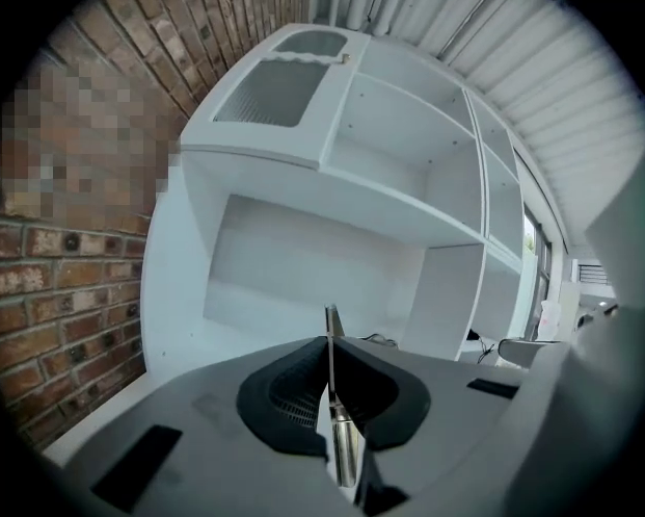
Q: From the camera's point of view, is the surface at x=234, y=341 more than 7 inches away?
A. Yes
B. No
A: A
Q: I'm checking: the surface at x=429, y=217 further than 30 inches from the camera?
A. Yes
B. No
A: B
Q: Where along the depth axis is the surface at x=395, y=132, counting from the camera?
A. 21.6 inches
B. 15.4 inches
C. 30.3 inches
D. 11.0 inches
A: B
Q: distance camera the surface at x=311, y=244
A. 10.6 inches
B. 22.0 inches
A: B
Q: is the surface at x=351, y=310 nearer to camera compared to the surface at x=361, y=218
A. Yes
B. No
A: B
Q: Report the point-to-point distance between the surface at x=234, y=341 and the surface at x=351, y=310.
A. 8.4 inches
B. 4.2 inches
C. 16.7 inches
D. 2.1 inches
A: C
